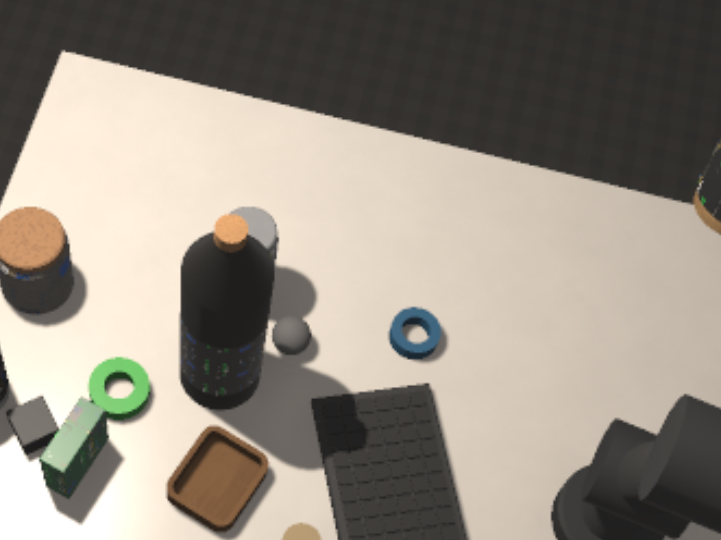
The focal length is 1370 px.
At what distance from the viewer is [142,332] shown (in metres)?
1.489

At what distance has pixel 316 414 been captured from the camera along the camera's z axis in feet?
4.769

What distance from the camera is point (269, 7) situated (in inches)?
102.94

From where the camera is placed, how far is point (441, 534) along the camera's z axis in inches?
55.42

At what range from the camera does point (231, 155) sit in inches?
63.48
